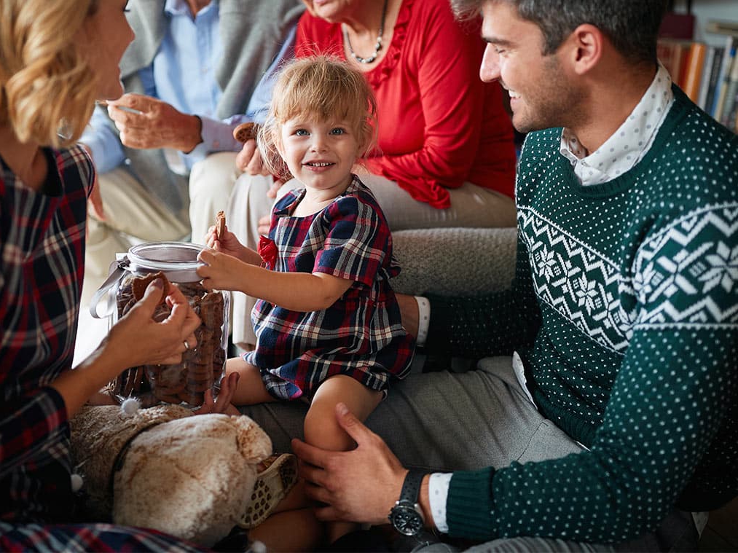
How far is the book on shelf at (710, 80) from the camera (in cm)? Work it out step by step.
Edge pixels: (716, 46), (704, 110)
True size ≈ 22.2 cm
Apparent size = sqrt((716 - 704)^2 + (110 - 46)^2) = 65 px
Focal length ≈ 820 px
Depth = focal length * true size / apparent size = 820 * 22.2 / 65 = 280.1 cm
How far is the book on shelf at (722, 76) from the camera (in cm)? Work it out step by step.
Edge pixels: (733, 38), (717, 119)
True size ≈ 27.8 cm
Apparent size = sqrt((733 - 717)^2 + (119 - 38)^2) = 83 px
Depth = focal length * true size / apparent size = 820 * 27.8 / 83 = 274.7 cm
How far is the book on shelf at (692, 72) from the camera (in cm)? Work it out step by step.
Edge pixels: (699, 42), (689, 98)
True size ≈ 19.6 cm
Apparent size = sqrt((699 - 689)^2 + (98 - 42)^2) = 57 px
Depth = focal length * true size / apparent size = 820 * 19.6 / 57 = 282.0 cm
